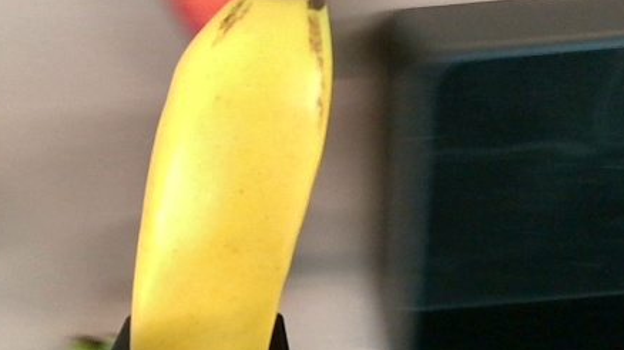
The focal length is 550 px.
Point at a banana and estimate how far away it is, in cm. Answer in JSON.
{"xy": [242, 123], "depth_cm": 10.8}
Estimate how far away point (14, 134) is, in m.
0.332
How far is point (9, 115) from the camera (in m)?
0.327
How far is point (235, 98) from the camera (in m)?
0.108
